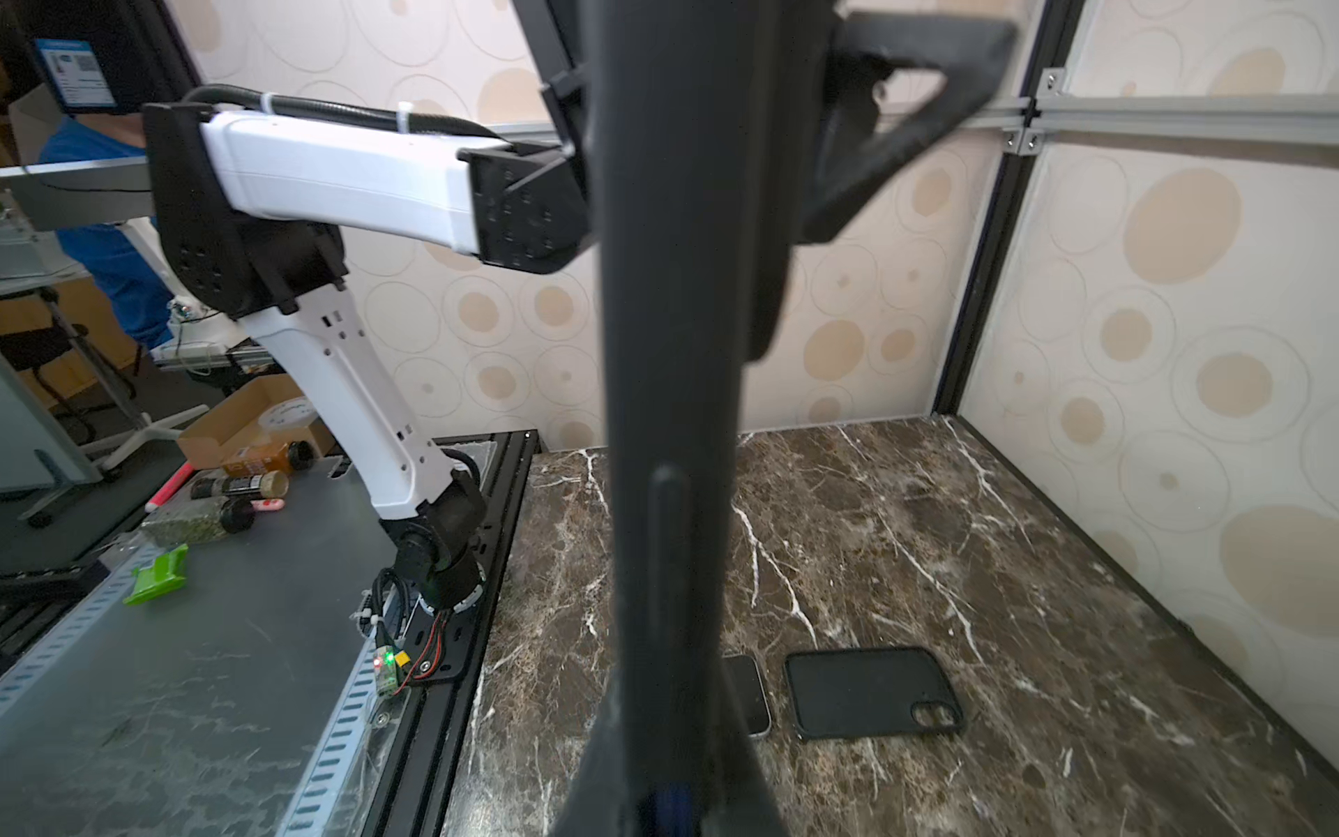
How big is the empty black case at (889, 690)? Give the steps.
Physical span: about 15.0 cm
Edge pixels: (791, 697), (953, 687)
Span in pixels = sqrt((953 - 791)^2 + (697 - 687)^2) = 162 px
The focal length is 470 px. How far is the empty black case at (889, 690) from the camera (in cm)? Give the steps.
Depth = focal length * physical span / span in pixels = 470 * 15.0 / 162 = 43.5 cm
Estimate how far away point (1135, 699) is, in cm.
42.3
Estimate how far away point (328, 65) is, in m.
0.540
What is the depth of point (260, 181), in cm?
27.6
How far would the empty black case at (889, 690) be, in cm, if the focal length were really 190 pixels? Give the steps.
Depth = focal length * physical span / span in pixels = 190 * 15.0 / 162 = 17.6 cm
